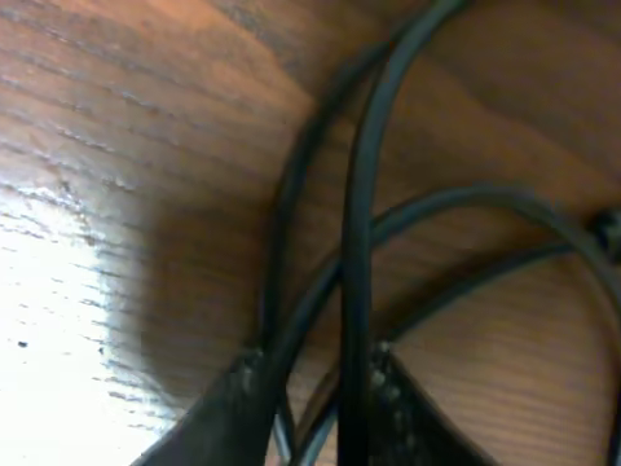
The desk at pixel (9,285) appears at a camera distance of 81 millimetres.
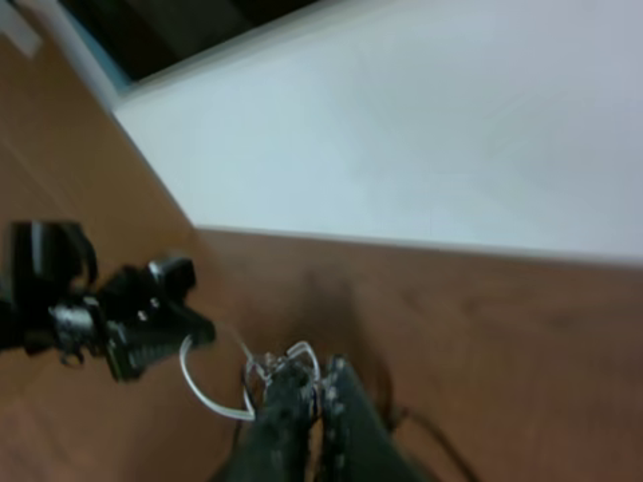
Pixel (188,150) appears at a camera distance of 923 millimetres.
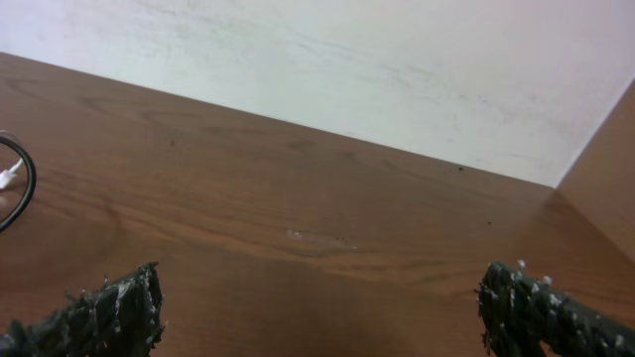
Pixel (342,283) appears at a camera distance of 315 millimetres.
